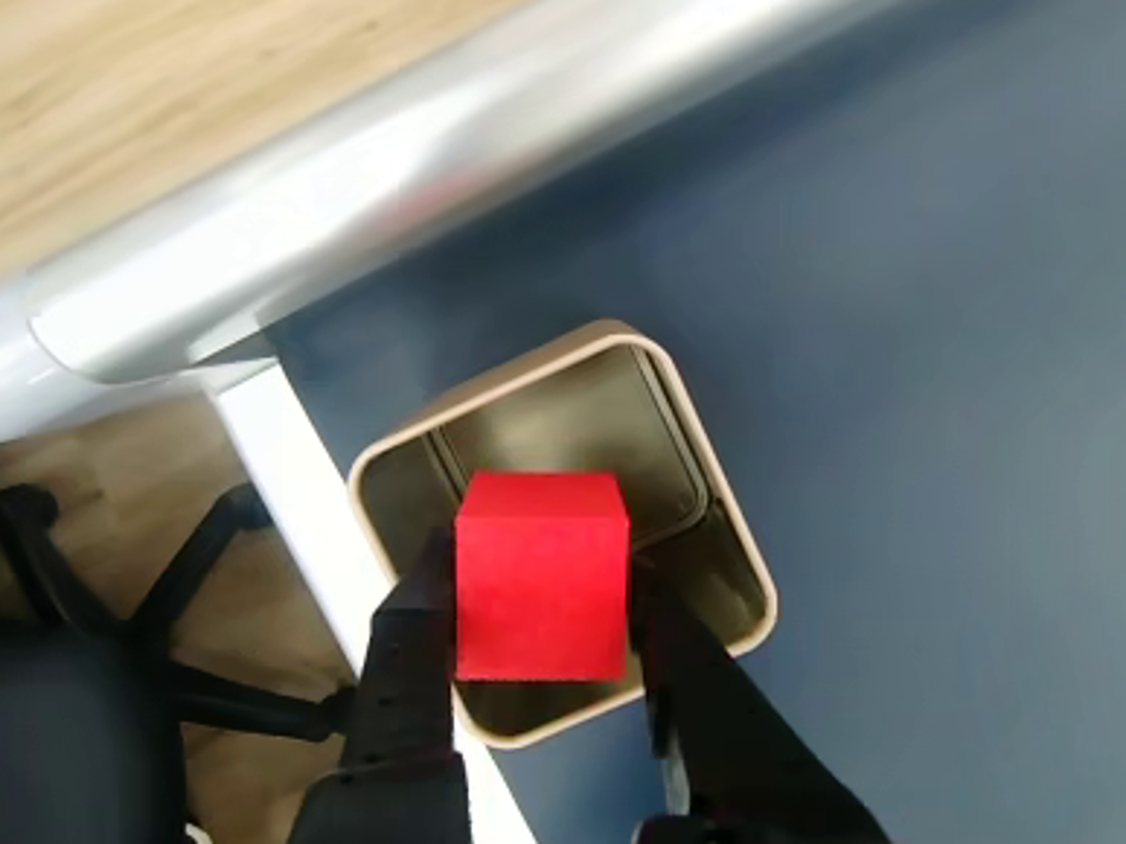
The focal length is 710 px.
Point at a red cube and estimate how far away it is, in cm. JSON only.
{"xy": [542, 539], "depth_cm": 13.5}
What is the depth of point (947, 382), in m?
0.212
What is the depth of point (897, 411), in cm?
21.4
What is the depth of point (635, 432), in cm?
20.8
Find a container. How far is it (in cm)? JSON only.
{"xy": [595, 400], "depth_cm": 20.8}
